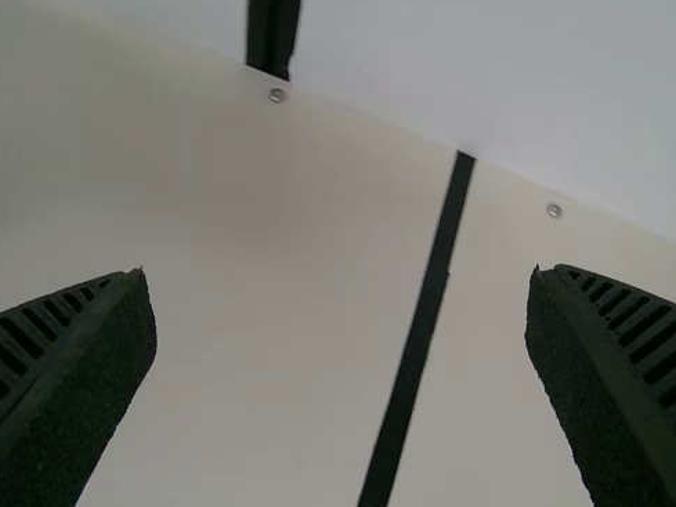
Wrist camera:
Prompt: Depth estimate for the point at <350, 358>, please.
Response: I'd say 0.378 m.

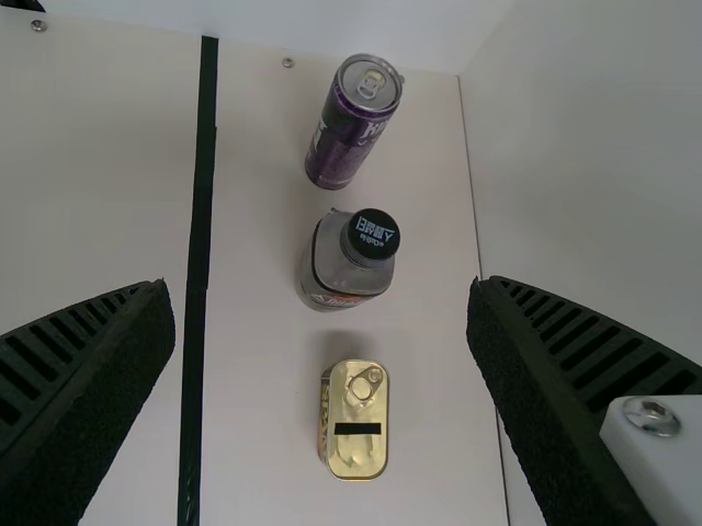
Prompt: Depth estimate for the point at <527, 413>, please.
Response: I'd say 0.077 m.

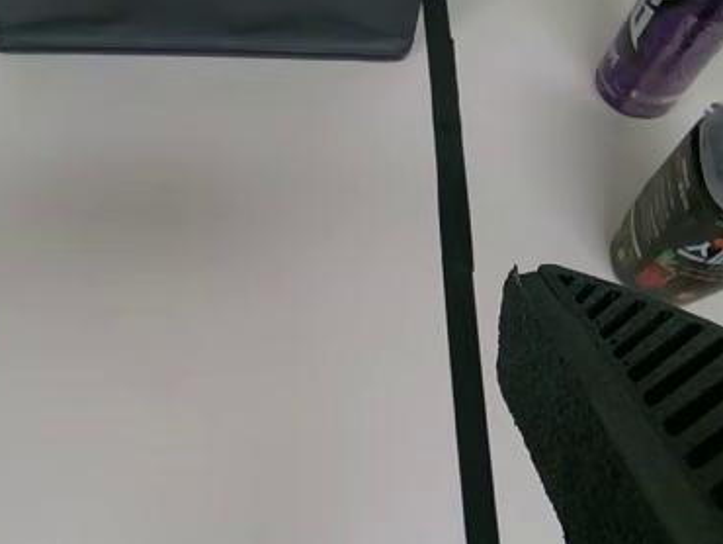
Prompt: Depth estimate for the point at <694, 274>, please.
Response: I'd say 0.429 m.

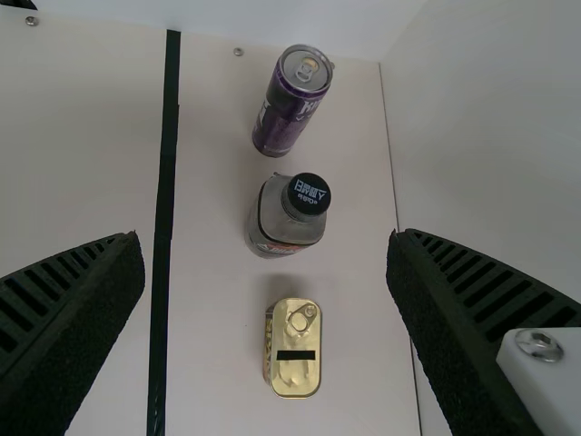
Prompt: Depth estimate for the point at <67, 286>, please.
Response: I'd say 0.085 m.

